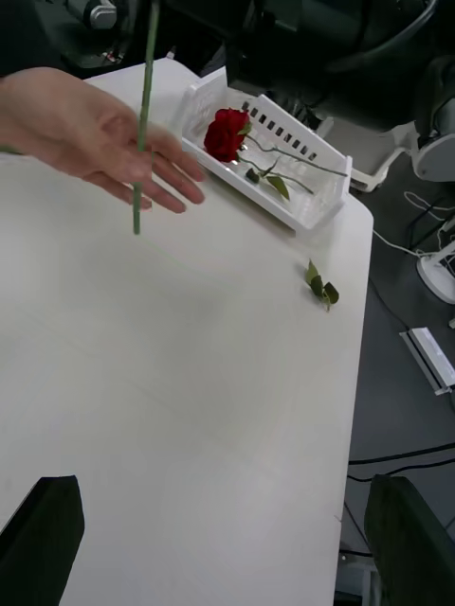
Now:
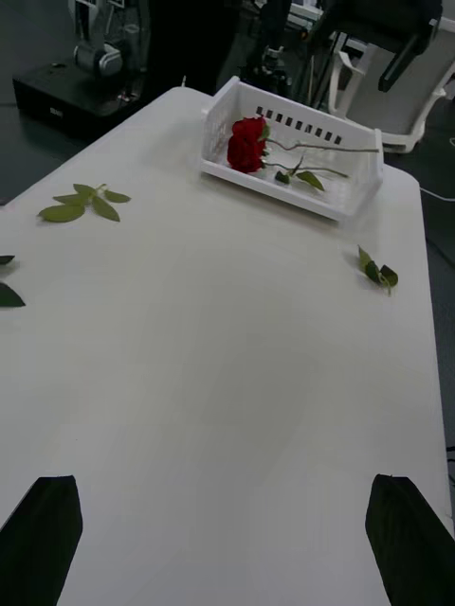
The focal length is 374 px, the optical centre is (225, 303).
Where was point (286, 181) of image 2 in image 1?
[256, 180]
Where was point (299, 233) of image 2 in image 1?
[257, 233]
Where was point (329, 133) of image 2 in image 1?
[305, 147]
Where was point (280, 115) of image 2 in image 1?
[264, 116]
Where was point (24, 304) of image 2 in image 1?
out of view
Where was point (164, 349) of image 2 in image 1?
[97, 312]
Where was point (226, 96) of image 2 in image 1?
[215, 81]
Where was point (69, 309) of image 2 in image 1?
[1, 247]
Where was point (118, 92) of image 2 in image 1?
[103, 49]
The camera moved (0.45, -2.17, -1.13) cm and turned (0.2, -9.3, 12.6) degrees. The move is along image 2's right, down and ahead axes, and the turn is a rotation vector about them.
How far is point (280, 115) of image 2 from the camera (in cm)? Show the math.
In image 1: (264, 116)
Lens distortion: small
With the camera's turn undone = (264, 116) rotated by (-0.2, 9.3, -12.6) degrees = (283, 103)
Shift in y = 103 − 115 = -12 px
Pixels from centre = 103 − 303 = -200 px
Depth = (focal length × move down − pixels from centre × move ahead) / shift = (374 × (-2.17) − (-200) × (-1.13)) / (-12) = (-811.58 − 226) / (-12) = -1037.58 / (-12) = 86.5 cm
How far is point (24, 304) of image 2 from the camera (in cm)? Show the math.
In image 1: out of view, so can't triangulate
Depth by eye ≈ 47.8 cm
